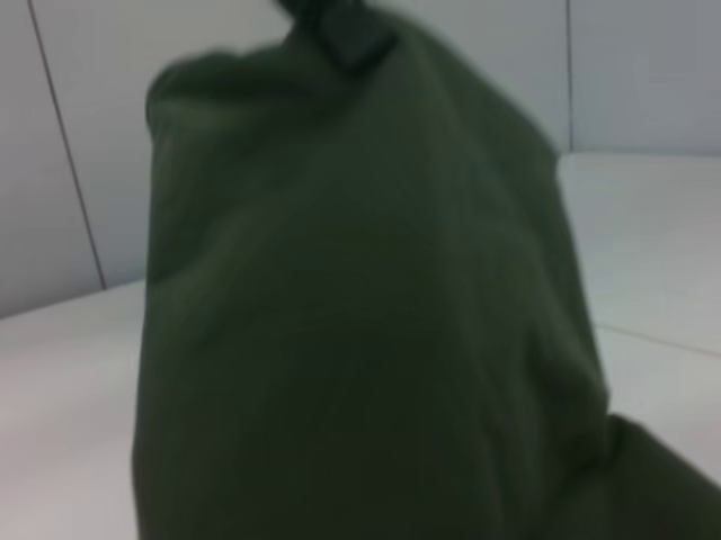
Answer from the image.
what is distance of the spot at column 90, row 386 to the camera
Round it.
47 cm
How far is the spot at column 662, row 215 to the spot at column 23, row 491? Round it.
64 cm
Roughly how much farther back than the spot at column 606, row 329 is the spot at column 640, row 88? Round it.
56 cm
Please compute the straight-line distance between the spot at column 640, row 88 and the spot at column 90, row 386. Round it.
89 cm
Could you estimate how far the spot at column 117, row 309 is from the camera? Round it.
62 cm
